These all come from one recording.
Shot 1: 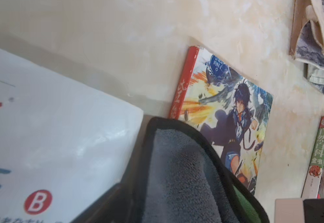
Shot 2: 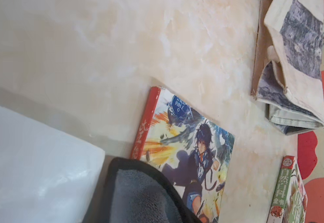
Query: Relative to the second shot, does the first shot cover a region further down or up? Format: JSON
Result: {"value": "down"}
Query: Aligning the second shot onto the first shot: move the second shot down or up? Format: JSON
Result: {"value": "up"}
